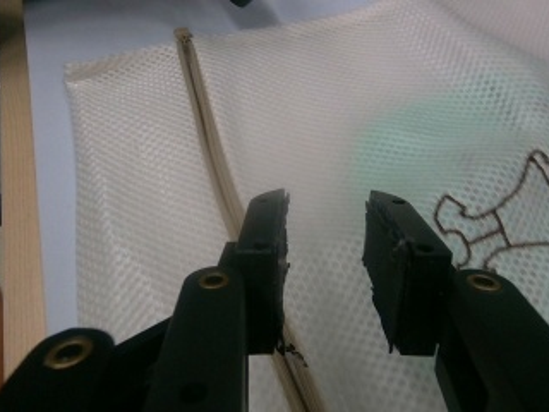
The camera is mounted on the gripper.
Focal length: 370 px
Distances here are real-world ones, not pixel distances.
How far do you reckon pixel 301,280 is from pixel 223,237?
4.2 cm.
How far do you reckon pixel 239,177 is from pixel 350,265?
7.2 cm.
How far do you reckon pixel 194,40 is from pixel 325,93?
9.3 cm.
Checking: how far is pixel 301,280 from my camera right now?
16.0 cm.
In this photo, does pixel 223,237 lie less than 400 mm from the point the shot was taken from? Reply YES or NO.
YES.
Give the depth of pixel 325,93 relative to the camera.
22.6 cm.
